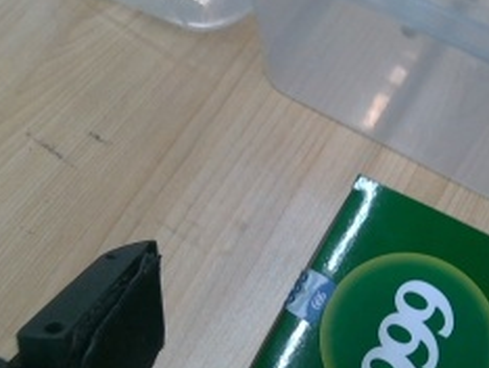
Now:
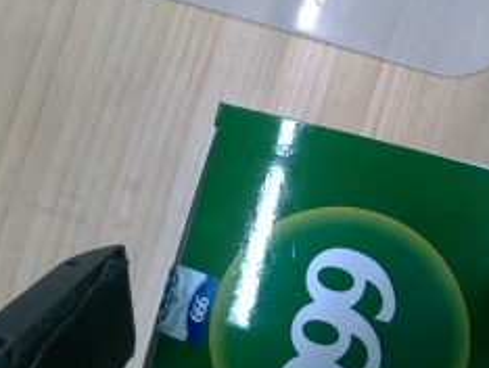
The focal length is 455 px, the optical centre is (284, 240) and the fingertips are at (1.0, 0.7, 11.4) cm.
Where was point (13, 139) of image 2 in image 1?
[159, 171]
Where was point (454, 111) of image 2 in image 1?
out of view
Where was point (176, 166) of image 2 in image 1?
[278, 219]
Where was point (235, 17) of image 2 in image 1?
[345, 126]
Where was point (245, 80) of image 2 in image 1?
[344, 171]
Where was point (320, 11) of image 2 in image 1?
[409, 136]
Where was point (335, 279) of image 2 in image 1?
[415, 300]
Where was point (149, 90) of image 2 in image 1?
[270, 161]
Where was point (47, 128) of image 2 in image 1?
[187, 170]
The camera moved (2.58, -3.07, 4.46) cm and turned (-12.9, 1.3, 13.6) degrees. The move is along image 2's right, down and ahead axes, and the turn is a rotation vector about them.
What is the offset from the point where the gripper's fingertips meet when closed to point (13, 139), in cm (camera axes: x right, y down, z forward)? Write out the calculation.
Match in image 1: (159, 171)
Lens distortion: small
Corrected for the turn = (159, 171) rotated by (12.9, -1.3, -13.6) degrees = (115, 96)
Shift in x = 115 - 13 = 102 px
Pixels from centre = 115 - 284 = -169 px
Depth = (focal length * move right - pixels from centre * move ahead) / shift = (455 * 2.58 - (-169) * 4.46) / 102 = (1173.9 - (-753.74)) / 102 = 1927.64 / 102 = 18.9 cm
Right of the camera = (x - centre x) * depth / focal length = (13 - 284) * 18.9 / 455 = -11.3 cm
Down from the camera = (y - centre y) * depth / focal length = (139 - 240) * 18.9 / 455 = -4.2 cm
Offset = (right, down, depth) - fingertips = (-11.3, -4.2, 18.9) - (1.0, 0.7, 11.4) = (-12.3, -4.9, 7.5) cm
Would the fingertips close on that exact spot? no
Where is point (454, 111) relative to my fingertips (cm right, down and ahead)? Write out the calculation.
Match in image 1: out of view, so can't triangulate
Depth: about 17.5 cm
Right of the camera = (x - centre x) * depth / focal length = (454 - 284) * 17.5 / 455 = 6.5 cm
Down from the camera = (y - centre y) * depth / focal length = (111 - 240) * 17.5 / 455 = -5.0 cm
Offset = (right, down, depth) - fingertips = (6.5, -5.0, 17.5) - (1.0, 0.7, 11.4) = (5.5, -5.7, 6.1) cm
Would the fingertips close on that exact spot? no
